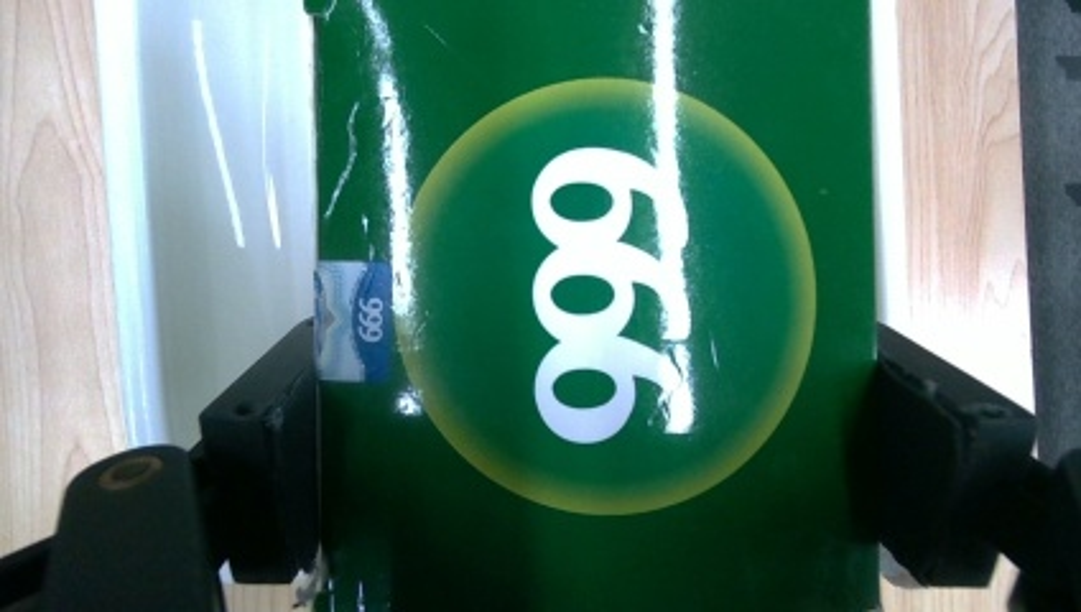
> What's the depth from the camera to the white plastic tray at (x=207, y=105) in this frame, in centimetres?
I'd say 22.4 centimeters.
